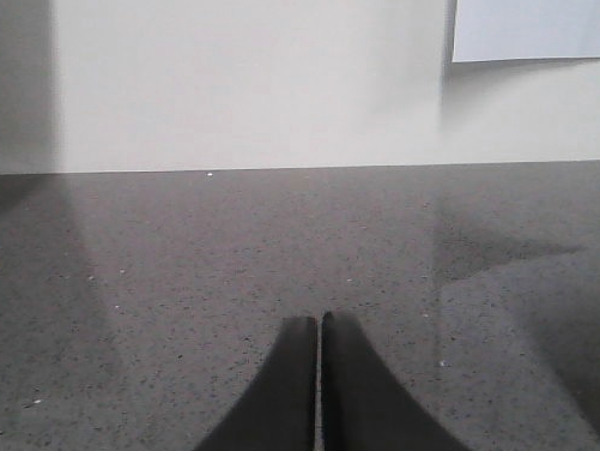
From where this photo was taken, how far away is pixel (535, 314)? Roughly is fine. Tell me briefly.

346 mm, roughly.

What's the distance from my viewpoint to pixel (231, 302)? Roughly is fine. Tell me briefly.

About 371 mm.

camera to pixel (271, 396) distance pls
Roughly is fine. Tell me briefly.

Close to 85 mm.

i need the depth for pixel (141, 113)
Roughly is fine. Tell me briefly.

643 mm.

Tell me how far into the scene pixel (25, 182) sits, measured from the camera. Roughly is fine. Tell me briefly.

I'd estimate 617 mm.

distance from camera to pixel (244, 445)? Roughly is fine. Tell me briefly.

Somewhere near 73 mm.

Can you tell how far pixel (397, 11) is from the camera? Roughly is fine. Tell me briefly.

Pixel (397, 11) sits about 593 mm away.

